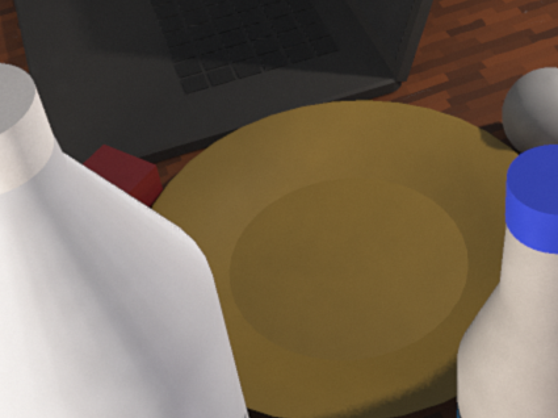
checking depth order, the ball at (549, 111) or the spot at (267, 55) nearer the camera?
The ball at (549, 111) is closer.
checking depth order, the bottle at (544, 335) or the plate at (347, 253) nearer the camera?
The bottle is closer.
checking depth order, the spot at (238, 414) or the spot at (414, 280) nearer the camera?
The spot at (238, 414) is closer.
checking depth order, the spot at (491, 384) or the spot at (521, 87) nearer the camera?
The spot at (491, 384) is closer.
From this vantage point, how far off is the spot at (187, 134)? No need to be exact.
Roughly 682 millimeters.
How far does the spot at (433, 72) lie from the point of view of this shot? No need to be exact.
The spot at (433, 72) sits about 714 millimeters away.
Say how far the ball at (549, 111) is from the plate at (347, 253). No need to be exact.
Around 143 millimeters.
